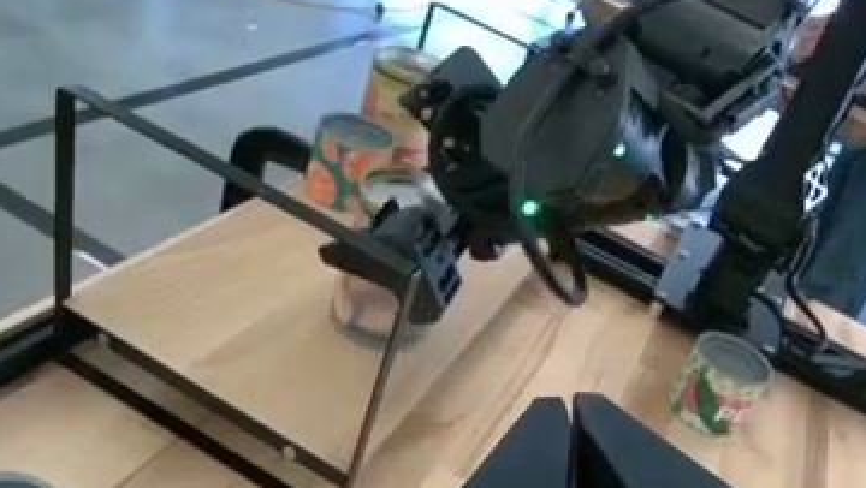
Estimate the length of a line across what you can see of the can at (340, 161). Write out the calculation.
Actual size ≈ 4.9 cm
Edge pixels: (313, 154), (373, 170)
Apparent size = √((373 - 313)² + (170 - 154)²) = 62 px
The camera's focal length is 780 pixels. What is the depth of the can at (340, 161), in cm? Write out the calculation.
Depth = focal length × actual size / apparent size = 780 × 4.9 / 62 = 61.6 cm
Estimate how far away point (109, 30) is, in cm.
288.8
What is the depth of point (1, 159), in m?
2.045
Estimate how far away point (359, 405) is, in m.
0.460
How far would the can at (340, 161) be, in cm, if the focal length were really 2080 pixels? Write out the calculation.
Depth = focal length × actual size / apparent size = 2080 × 4.9 / 62 = 164.4 cm
